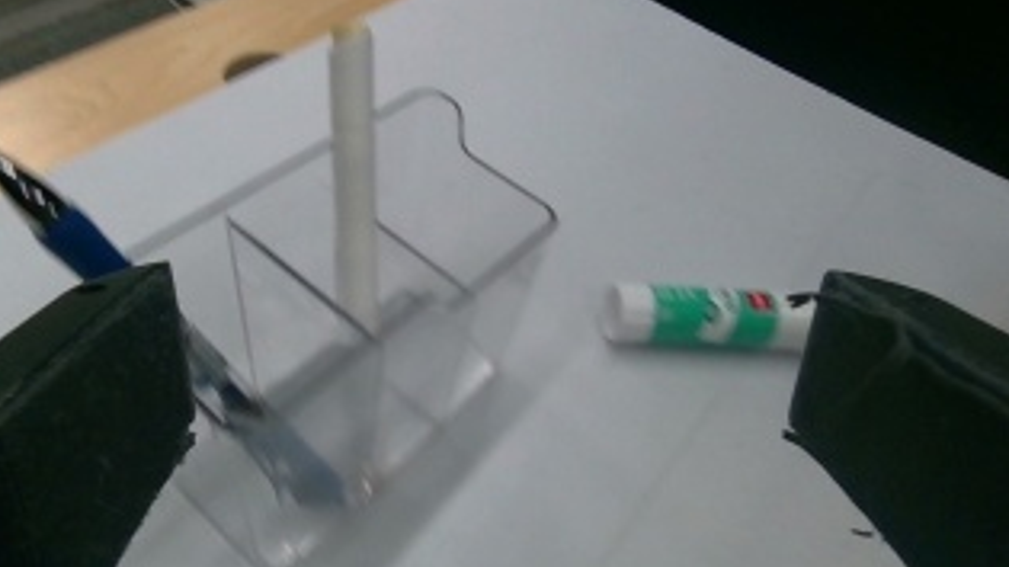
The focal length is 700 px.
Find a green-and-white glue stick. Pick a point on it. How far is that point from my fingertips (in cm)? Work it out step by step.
Where the fingertips would meet: pixel (508, 405), depth ~ 11.2 cm
Green-and-white glue stick: pixel (706, 318), depth ~ 29.1 cm
Forward = object depth - fingertip depth = 29.1 - 11.2 = 17.9 cm
Right of the fingertips ~ 10.0 cm
Down from the fingertips ~ -2.6 cm
Total distance = sqrt(forward**2 + right**2 + down**2) = sqrt(17.9**2 + 10.0**2 + (-2.6)**2) = 20.7 cm
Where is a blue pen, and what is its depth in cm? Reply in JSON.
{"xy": [68, 235], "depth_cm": 14.8}
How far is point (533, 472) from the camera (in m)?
0.264
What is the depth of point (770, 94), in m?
0.442
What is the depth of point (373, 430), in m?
0.212
